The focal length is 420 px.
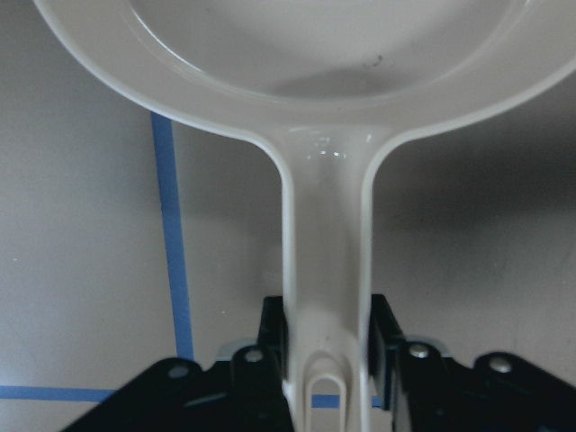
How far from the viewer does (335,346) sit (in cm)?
15.7

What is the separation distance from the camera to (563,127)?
19.5 cm

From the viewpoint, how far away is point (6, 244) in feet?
0.728

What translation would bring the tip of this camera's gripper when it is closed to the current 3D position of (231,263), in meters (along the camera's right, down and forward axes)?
(-0.045, -0.013, 0.061)

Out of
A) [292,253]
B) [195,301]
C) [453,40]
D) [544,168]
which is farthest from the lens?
[195,301]

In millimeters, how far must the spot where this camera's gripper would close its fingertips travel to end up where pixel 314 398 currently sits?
97

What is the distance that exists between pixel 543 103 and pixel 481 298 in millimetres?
100

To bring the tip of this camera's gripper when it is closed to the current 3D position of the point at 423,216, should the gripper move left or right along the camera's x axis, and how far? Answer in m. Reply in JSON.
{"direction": "right", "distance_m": 0.052}

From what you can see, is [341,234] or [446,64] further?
[446,64]

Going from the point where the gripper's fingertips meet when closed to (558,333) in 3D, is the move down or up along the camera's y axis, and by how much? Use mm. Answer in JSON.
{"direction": "down", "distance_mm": 25}

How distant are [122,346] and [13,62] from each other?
0.508ft

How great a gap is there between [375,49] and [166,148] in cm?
10.7

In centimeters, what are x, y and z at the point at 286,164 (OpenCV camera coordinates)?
(-0.3, -1.8, 14.9)

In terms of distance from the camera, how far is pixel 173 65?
18.3cm

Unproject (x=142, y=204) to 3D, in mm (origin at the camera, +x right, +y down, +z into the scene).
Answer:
(-77, -5, 213)

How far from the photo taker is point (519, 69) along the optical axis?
163 mm

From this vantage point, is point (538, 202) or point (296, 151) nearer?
point (296, 151)

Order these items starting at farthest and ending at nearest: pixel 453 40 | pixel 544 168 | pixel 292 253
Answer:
pixel 544 168
pixel 453 40
pixel 292 253

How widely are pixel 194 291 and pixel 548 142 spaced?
0.624ft

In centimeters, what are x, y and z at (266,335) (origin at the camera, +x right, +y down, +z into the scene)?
(-0.8, 3.6, 12.4)

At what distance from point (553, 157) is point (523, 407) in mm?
145

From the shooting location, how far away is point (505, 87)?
16.0 cm

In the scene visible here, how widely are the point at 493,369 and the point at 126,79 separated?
0.500 feet

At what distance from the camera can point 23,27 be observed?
0.190 meters

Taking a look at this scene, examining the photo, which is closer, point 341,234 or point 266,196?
point 341,234

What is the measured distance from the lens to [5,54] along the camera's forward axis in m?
0.194

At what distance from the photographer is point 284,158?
149 mm
